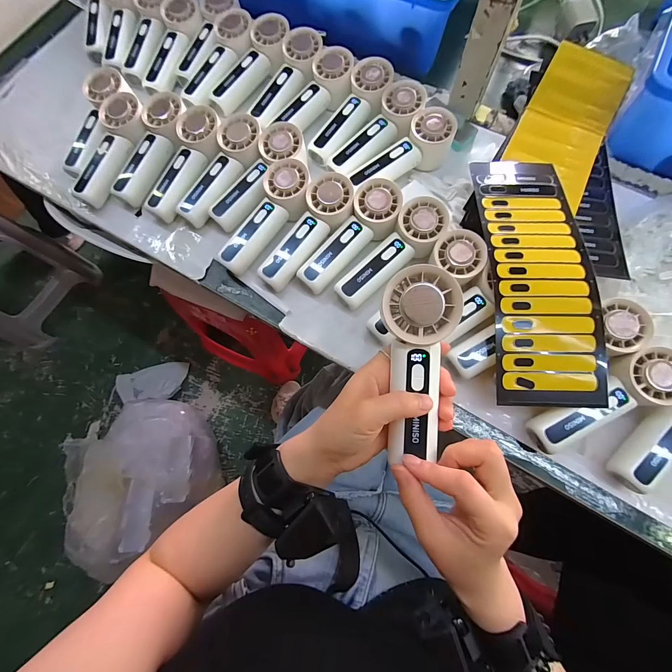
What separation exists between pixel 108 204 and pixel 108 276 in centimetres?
99.3

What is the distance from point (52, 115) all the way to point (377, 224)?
0.605m

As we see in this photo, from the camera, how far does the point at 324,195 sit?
0.393 metres

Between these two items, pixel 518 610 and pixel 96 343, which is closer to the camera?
pixel 518 610

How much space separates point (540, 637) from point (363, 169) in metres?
0.499

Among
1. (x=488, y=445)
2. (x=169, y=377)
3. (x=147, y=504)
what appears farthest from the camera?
(x=169, y=377)

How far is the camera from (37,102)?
562 millimetres

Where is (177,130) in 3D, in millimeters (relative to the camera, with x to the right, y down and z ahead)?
(-215, -279, 444)

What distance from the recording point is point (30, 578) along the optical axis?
3.473 ft

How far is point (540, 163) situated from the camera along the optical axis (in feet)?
1.397

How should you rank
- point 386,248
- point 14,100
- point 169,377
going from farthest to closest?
point 169,377, point 14,100, point 386,248

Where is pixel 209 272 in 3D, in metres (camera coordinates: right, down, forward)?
(-0.165, -0.083, 0.426)

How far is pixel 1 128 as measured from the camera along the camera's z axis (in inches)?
20.79

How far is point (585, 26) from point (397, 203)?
0.514m

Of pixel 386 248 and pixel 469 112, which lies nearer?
pixel 386 248

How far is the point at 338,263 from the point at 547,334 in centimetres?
23.8

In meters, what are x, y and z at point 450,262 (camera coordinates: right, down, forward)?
(0.128, -0.082, 0.363)

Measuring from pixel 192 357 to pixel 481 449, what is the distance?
1.126 m

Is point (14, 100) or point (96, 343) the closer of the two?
point (14, 100)

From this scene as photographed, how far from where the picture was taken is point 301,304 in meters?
0.408

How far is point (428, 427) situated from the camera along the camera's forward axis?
0.245 m

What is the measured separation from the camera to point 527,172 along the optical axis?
41.6cm

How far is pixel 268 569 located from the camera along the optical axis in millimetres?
357
